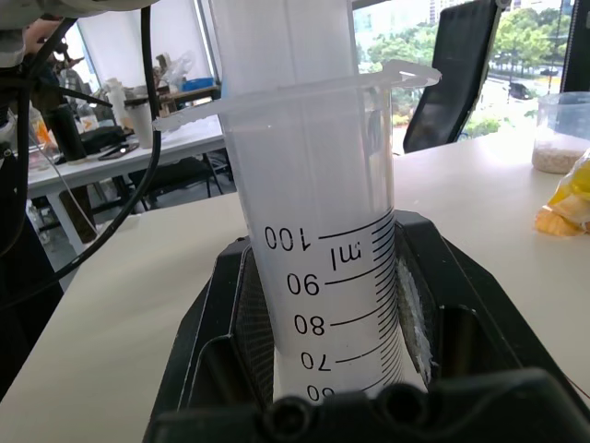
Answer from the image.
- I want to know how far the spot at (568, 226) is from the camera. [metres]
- About 0.318 metres
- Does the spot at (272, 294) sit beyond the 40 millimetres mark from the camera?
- Yep
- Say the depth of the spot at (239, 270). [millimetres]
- About 76 millimetres
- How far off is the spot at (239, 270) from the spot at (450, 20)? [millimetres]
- About 1109 millimetres
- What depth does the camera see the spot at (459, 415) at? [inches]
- About 2.1 inches
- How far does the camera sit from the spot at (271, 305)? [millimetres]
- About 81 millimetres
